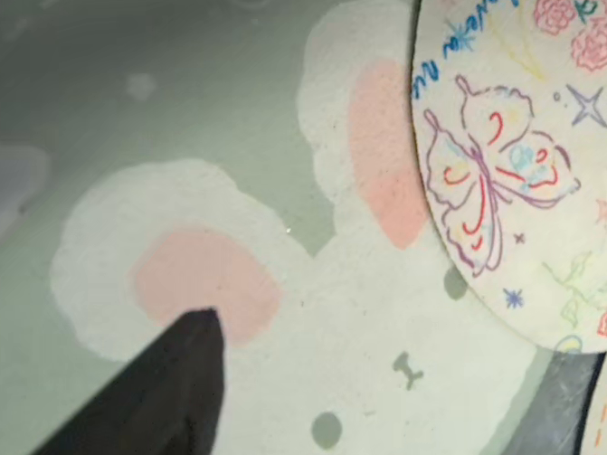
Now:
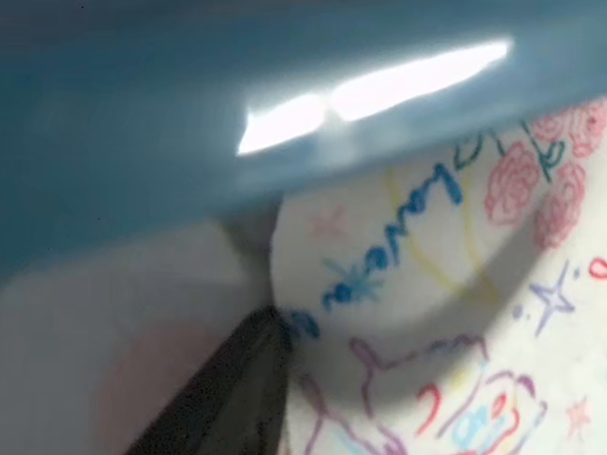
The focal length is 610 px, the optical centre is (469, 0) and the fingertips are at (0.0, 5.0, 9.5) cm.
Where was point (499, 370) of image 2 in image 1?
[542, 130]
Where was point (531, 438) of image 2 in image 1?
[566, 200]
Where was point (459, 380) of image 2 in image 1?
[514, 118]
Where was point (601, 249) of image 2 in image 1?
out of view
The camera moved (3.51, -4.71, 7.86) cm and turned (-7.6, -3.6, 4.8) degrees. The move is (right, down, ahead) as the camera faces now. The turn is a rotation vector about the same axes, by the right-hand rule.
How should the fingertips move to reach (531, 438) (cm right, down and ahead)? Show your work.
In image 1: (566, 200)
Lens distortion: small
Corrected for the turn = (566, 200) rotated by (7.6, 3.6, -4.8) degrees = (615, 106)
Disparity in y = 106 − 438 = -332 px
Pixels from centre = 106 − 0 = 106 px
Depth = (focal length × move down − pixels from centre × move ahead) / disparity = (610 × (-4.71) − 106 × 7.86) / (-332) = (-2873.1 − 833.16) / (-332) = -3706.26 / (-332) = 11.2 cm
Right of the camera ≈ 1.1 cm
Down from the camera ≈ 7.6 cm
From the fingertips = (right, down, depth) − fingertips = (1.1, 7.6, 11.2) − (0.0, 5.0, 9.5) = (1.1, 2.6, 1.7) cm
Is that point where the fingertips would close? no
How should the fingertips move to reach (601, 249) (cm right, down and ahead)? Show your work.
In image 1: out of view, so can't triangulate
Estimated depth ≈ 12.7 cm
Right of the camera ≈ 2.7 cm
Down from the camera ≈ 4.9 cm
From the fingertips = (right, down, depth) − fingertips = (2.7, 4.9, 12.7) − (0.0, 5.0, 9.5) = (2.7, -0.1, 3.2) cm
Is that point where the fingertips would close? no
